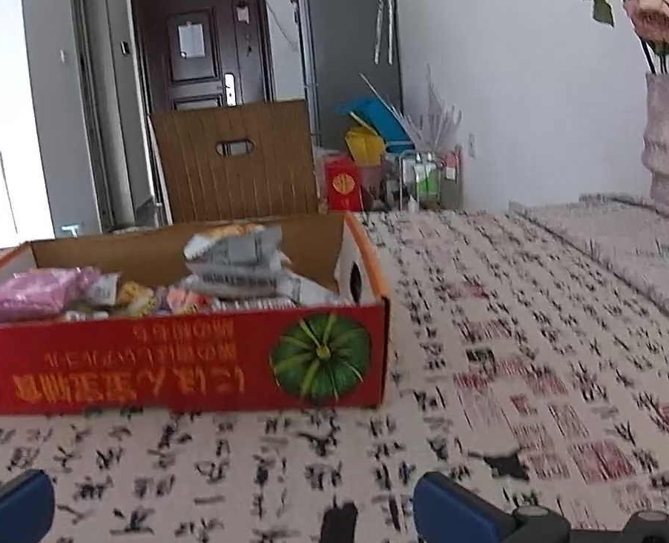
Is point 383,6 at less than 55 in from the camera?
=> Nope
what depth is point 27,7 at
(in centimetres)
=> 243
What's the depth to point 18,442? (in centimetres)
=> 29
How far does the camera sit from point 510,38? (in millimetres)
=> 1555
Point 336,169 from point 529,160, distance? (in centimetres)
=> 82
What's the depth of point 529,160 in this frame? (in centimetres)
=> 156
